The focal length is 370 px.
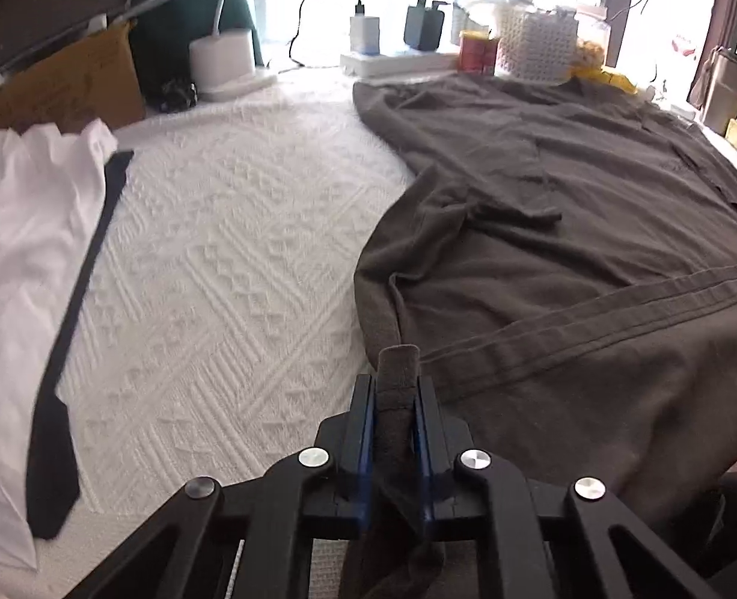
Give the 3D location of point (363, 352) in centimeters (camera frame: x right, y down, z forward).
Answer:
(-0.2, 2.4, 16.4)

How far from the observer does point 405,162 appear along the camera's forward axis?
0.26 meters

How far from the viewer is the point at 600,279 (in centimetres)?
18.5

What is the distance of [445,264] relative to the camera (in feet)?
0.63

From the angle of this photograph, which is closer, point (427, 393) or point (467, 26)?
point (427, 393)

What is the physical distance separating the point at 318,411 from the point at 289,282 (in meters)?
0.07

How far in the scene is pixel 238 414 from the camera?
144 mm

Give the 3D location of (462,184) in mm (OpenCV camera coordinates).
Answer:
(59, -73, 219)

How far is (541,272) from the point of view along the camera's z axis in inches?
7.38

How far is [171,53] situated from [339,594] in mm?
552

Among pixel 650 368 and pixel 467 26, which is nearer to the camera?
pixel 650 368

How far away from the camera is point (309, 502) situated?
0.221ft

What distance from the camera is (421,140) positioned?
10.19 inches

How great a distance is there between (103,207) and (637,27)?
94.5 cm

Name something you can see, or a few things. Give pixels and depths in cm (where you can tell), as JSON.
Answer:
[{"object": "white textured tablecloth", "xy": [230, 232], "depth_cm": 21.6}, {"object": "black necktie", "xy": [52, 462]}, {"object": "dark grey T-shirt", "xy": [609, 232], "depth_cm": 21.3}, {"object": "cardboard box", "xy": [68, 82]}]

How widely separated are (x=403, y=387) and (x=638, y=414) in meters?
0.11

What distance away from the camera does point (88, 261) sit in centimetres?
19.5
